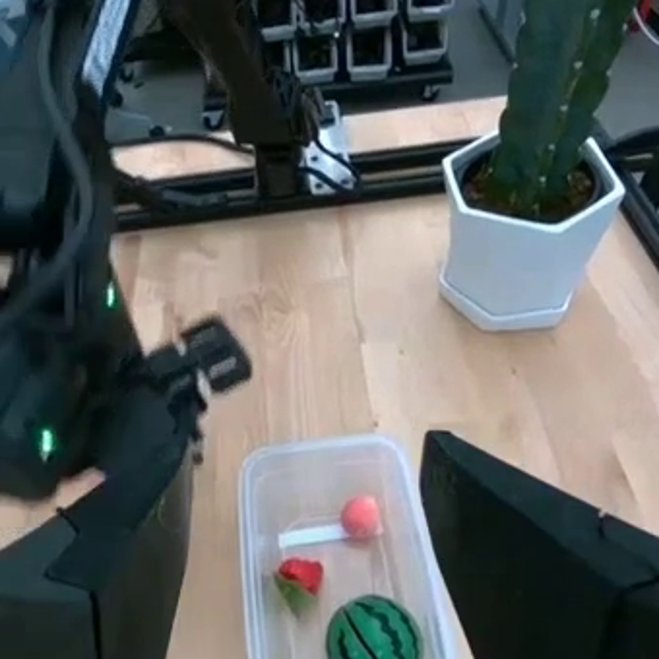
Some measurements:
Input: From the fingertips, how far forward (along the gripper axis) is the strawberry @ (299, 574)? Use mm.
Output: Approx. 269 mm.
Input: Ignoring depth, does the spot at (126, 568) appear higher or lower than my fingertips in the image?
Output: In the image, the spot at (126, 568) appears lower than the fingertips.
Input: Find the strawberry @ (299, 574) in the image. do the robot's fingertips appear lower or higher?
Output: In the image, the robot's fingertips appear higher than the strawberry @ (299, 574).
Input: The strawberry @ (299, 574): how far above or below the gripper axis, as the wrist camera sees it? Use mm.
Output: Go 250 mm down.
